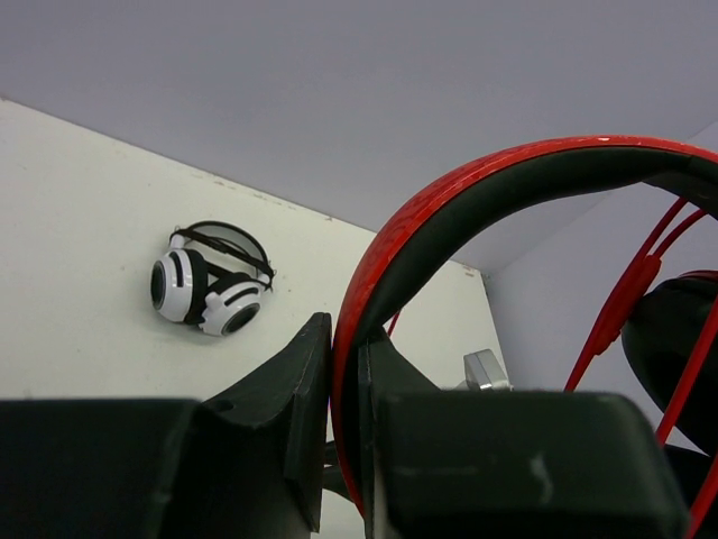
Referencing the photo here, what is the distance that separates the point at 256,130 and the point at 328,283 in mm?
293

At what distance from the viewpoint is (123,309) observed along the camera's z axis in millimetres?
584

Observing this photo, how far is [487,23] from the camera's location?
2.011 ft

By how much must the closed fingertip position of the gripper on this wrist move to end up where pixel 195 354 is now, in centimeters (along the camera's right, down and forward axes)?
(-22.6, 9.4, 45.8)

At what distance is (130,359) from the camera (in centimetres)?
55.6

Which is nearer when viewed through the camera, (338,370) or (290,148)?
(338,370)

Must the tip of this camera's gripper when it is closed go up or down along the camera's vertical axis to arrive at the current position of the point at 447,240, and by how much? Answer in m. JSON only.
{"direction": "up", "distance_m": 0.025}

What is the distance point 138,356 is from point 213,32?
447 mm

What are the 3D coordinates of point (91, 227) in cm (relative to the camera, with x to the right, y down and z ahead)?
(-38.4, -6.8, 61.5)

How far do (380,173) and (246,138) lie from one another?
0.251m

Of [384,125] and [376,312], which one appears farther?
[384,125]

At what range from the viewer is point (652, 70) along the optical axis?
694mm

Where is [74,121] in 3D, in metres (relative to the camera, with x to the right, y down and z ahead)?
(-0.455, -0.242, 0.686)

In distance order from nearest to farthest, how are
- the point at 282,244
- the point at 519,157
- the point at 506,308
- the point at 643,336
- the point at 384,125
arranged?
1. the point at 519,157
2. the point at 643,336
3. the point at 384,125
4. the point at 282,244
5. the point at 506,308

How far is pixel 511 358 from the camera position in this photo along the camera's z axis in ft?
3.388

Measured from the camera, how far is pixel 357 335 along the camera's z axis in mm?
112

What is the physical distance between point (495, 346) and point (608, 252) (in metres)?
0.311

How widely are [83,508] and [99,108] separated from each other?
79.8cm

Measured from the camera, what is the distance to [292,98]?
2.250 ft

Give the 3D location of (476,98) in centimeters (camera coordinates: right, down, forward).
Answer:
(18.6, -28.9, 71.3)

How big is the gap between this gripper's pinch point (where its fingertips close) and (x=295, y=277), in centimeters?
63.8

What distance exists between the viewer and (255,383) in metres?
0.089

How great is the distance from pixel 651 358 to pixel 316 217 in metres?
0.782

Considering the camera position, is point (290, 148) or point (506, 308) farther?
point (506, 308)

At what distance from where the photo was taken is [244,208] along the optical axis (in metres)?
0.794

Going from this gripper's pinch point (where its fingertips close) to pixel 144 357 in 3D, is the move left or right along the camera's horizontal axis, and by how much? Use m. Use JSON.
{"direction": "left", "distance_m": 0.278}

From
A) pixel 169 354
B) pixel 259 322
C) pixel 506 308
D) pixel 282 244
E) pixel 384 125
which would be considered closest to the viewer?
pixel 169 354
